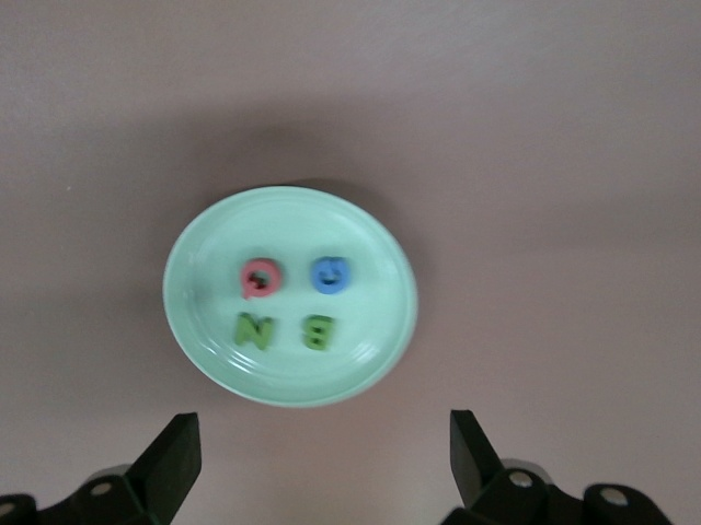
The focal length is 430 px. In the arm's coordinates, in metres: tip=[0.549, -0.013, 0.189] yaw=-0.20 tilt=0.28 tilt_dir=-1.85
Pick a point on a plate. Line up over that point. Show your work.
Plate: at (187, 252)
Where the gripper would land: (341, 246)
Gap right in the image ≈ -0.118 m
Gap up in the image ≈ 0.002 m
Image right, in the arm's axes = (cos(yaw), sin(yaw)) = (cos(-0.20), sin(-0.20)) = (0.980, -0.199)
Image up, in the arm's axes = (-sin(yaw), cos(yaw)) = (0.199, 0.980)
Move = gap right · image right + gap up · image up = -0.118 · (0.980, -0.199) + 0.002 · (0.199, 0.980) = (-0.115, 0.025) m
Goal = tip + move = (0.549, -0.013) + (-0.115, 0.025) = (0.434, 0.012) m
Length of the move = √((-0.115)² + 0.025²) = 0.118 m
Lined up already (within 0.02 m)? 0.118 ≥ 0.02, so no
